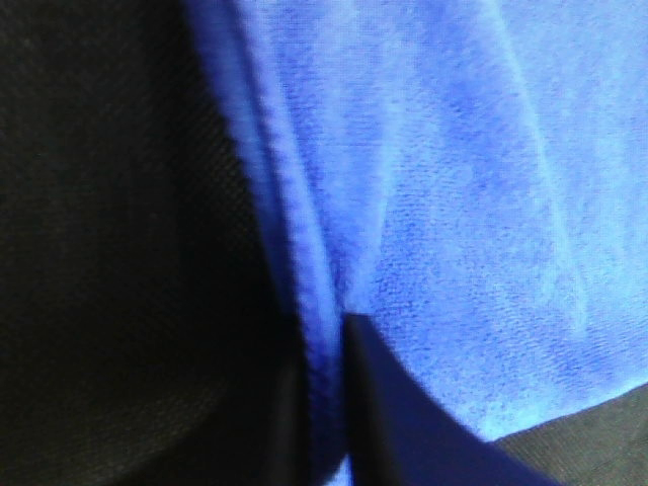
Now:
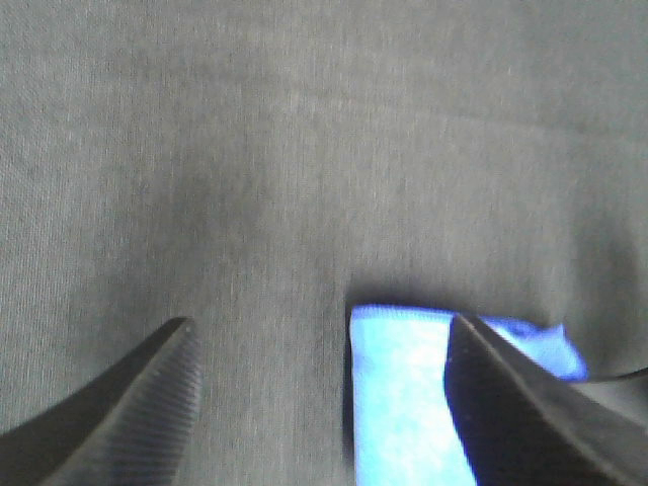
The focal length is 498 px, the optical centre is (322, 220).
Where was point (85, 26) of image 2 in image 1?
out of view
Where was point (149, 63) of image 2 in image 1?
out of view
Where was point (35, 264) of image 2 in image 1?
out of view
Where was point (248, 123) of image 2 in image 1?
out of view
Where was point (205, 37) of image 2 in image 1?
out of view
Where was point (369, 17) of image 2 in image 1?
out of view
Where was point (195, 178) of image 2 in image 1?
out of view
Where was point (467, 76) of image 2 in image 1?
out of view
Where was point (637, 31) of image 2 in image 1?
out of view
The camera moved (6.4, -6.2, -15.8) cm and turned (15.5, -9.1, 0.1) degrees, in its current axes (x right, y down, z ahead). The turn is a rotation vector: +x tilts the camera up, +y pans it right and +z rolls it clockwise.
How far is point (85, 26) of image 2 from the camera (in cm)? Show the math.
Match in image 1: out of view, so can't triangulate
Depth ≈ 26.2 cm
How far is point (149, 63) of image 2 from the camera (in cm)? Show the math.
Match in image 1: out of view, so can't triangulate
Depth ≈ 27.2 cm
